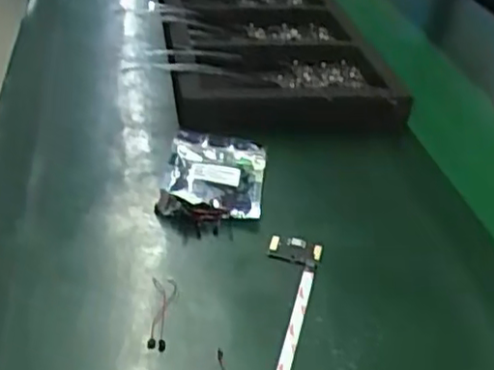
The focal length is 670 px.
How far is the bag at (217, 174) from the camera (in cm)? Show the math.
Opposite edges: (163, 176), (264, 175)
Physical size ≈ 7.9 cm
Size in the image = √((264 − 163)² + (176 − 175)²) = 101 px
Depth = focal length × physical size ÷ size in the image = 670 × 7.9 ÷ 101 = 52.4 cm
